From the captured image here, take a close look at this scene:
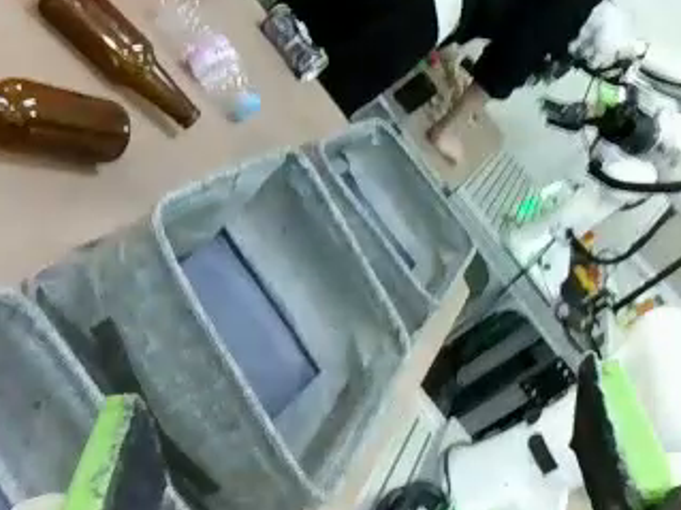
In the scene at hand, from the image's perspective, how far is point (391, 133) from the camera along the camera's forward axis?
1.041 m

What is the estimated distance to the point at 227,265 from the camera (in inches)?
27.33

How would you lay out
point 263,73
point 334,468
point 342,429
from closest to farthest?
point 334,468
point 342,429
point 263,73

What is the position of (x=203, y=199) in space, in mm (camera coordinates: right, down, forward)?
(-97, -39, 544)

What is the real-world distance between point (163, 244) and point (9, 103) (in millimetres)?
186

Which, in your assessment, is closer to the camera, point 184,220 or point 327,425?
point 184,220

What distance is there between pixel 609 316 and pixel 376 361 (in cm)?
161.7

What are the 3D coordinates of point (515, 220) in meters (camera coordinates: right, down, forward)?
(0.501, -0.094, 2.178)

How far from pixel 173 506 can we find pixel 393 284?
44.3cm

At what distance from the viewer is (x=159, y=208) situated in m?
0.448

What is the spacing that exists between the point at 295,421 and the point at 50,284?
0.236 m

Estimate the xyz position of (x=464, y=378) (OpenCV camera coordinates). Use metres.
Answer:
(0.360, 0.363, 2.221)

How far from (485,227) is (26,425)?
167.6 centimetres

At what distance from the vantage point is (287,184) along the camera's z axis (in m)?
0.700

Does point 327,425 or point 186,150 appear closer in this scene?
point 327,425

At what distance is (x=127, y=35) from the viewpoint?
0.700m

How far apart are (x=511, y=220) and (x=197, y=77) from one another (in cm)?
145.7

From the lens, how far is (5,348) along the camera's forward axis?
39.8 cm

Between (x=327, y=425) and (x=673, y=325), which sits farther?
(x=673, y=325)

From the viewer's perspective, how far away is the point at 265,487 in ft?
1.513

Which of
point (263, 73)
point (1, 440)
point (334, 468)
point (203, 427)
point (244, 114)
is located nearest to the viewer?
point (1, 440)

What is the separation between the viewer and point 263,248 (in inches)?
28.10

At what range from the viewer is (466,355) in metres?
2.195
